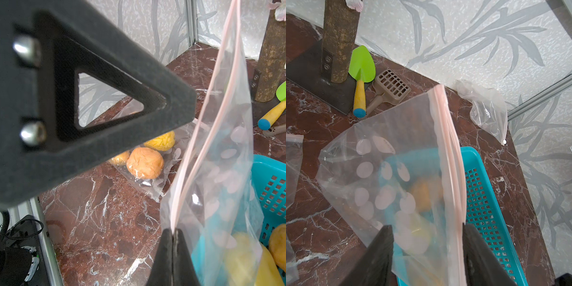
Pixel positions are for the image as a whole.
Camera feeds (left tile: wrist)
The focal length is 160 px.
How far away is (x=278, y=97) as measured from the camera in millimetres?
347

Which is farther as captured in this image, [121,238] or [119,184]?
[119,184]

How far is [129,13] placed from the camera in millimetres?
508

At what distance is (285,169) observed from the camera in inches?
7.19

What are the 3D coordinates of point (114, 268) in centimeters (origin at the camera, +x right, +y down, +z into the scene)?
(-4.7, 20.9, 29.6)

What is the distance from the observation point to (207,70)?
1.653 feet

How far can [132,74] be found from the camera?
64mm

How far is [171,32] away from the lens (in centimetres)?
60.5

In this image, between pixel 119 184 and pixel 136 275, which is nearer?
pixel 136 275

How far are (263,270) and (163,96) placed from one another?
246 mm

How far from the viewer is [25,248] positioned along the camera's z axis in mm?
354

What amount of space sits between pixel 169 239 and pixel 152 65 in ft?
0.254

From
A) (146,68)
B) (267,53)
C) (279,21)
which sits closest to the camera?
(146,68)

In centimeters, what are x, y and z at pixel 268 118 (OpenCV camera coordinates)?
(26.1, -4.9, 29.4)

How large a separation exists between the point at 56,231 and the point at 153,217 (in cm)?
21.5

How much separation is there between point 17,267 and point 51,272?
0.178ft

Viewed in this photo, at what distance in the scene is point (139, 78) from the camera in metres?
0.065
